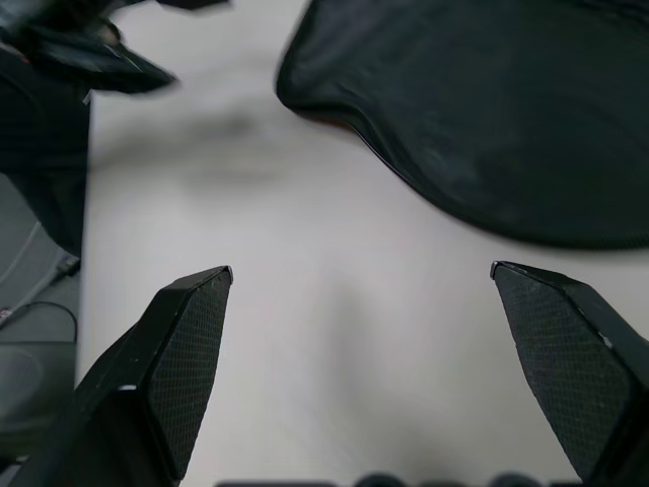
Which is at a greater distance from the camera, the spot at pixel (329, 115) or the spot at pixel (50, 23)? spot at pixel (329, 115)
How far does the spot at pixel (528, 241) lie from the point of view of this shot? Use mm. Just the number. 184
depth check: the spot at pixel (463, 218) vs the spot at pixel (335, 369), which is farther spot at pixel (463, 218)
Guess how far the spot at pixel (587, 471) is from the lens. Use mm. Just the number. 67
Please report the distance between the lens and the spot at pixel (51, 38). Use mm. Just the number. 195
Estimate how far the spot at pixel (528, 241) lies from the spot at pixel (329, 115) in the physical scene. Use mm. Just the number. 142
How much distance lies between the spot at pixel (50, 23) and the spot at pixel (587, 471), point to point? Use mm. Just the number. 265
